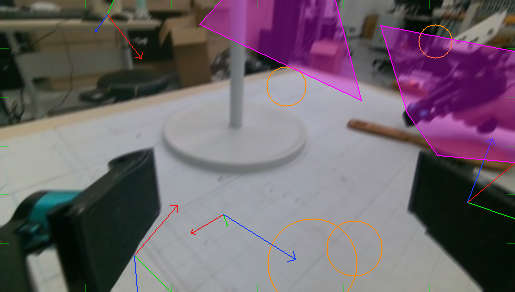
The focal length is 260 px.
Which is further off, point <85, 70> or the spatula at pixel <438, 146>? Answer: point <85, 70>
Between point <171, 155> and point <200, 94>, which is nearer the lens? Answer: point <171, 155>
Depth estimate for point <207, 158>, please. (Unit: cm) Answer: 31.0
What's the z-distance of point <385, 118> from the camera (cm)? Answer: 49.9
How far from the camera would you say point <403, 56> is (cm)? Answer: 376.4
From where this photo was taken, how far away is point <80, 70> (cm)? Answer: 180.9
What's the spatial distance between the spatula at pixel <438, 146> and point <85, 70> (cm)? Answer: 210.3
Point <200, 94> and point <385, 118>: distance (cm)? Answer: 36.9
